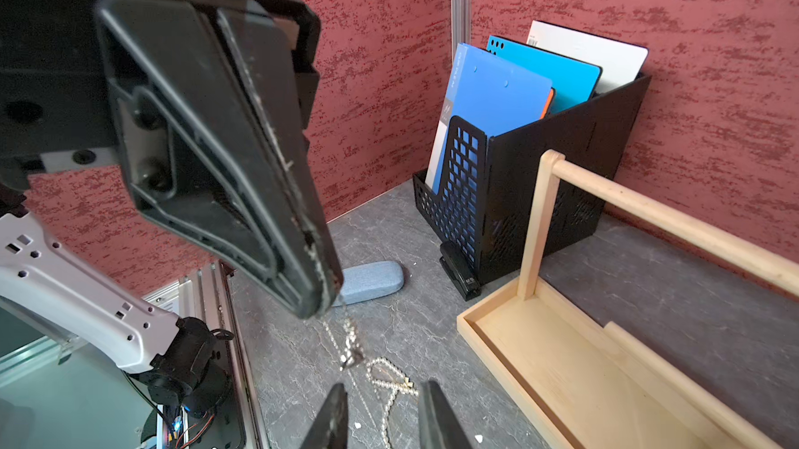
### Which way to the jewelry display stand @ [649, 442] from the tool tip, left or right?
right

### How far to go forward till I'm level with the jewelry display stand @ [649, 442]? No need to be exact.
about 15 centimetres

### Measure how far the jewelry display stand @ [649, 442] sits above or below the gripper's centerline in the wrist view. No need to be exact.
down: 27 centimetres

